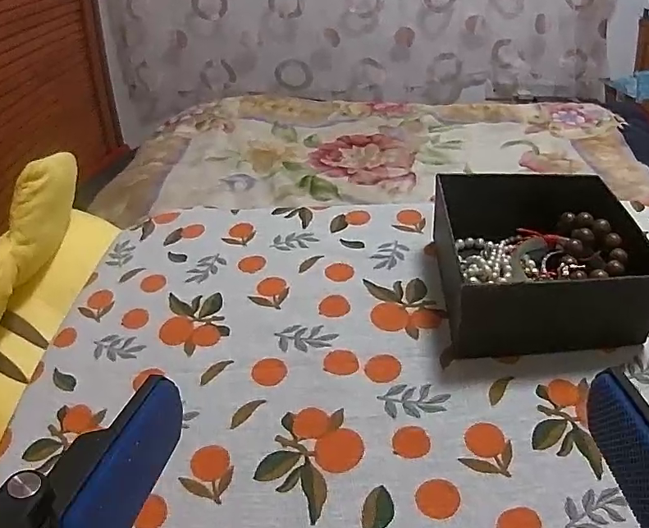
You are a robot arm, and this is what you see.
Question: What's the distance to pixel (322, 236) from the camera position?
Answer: 15.8 inches

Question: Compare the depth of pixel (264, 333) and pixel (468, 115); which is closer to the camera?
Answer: pixel (264, 333)

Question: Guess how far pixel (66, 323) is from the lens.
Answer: 13.1 inches

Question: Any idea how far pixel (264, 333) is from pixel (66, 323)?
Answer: 5.9 inches

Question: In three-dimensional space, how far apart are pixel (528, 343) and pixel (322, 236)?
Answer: 7.4 inches

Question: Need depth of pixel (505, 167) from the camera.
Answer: 43.9 inches

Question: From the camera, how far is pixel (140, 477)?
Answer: 3.6 inches

